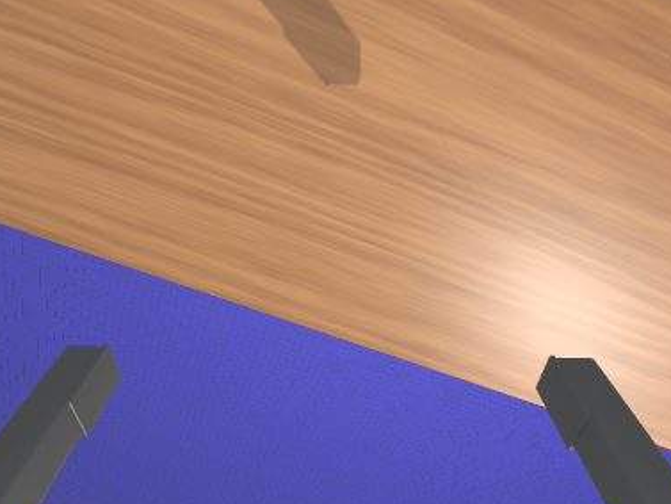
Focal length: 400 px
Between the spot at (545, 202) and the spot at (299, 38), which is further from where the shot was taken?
The more distant is the spot at (545, 202).

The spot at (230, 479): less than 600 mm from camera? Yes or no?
No.

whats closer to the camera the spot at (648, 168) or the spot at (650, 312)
The closer one is the spot at (648, 168).

